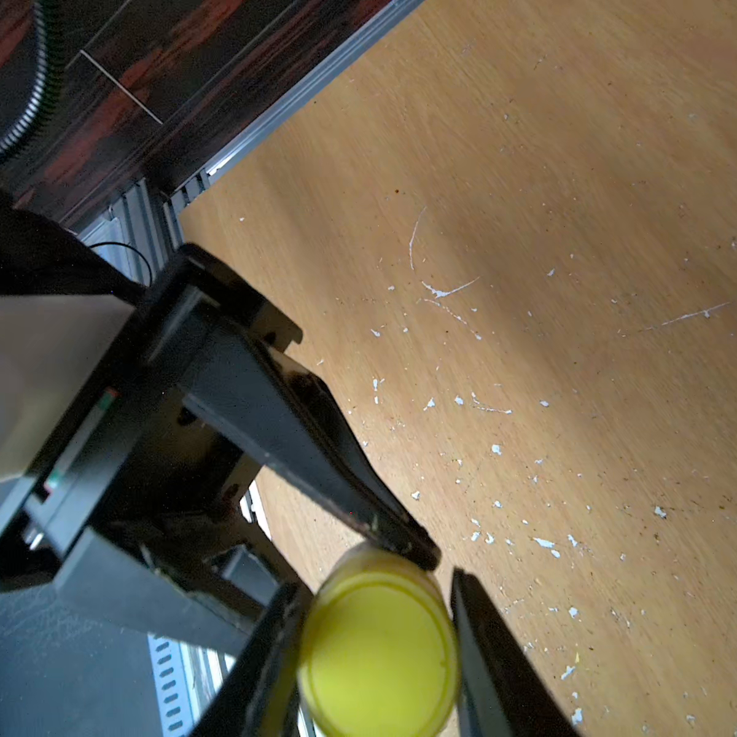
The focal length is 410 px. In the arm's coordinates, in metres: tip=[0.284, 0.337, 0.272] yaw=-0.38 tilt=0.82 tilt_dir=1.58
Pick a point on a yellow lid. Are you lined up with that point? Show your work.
Yellow lid: at (377, 664)
Going straight down, the gripper lands at: (368, 600)
Error right in the image ≈ 0.006 m
Error up in the image ≈ -0.008 m
Image right, in the arm's axes = (cos(yaw), sin(yaw)) = (cos(-0.38), sin(-0.38)) = (0.929, -0.371)
Image up, in the arm's axes = (-sin(yaw), cos(yaw)) = (0.371, 0.929)
Move = error right × image right + error up × image up = 0.006 × (0.929, -0.371) + (-0.008) × (0.371, 0.929) = (0.003, -0.010) m
New position = tip + move = (0.284, 0.337) + (0.003, -0.010) = (0.287, 0.327) m
Distance to move = √(0.003² + (-0.010)²) = 0.010 m
Lined up (within 0.02 m)? 0.010 < 0.02, so yes
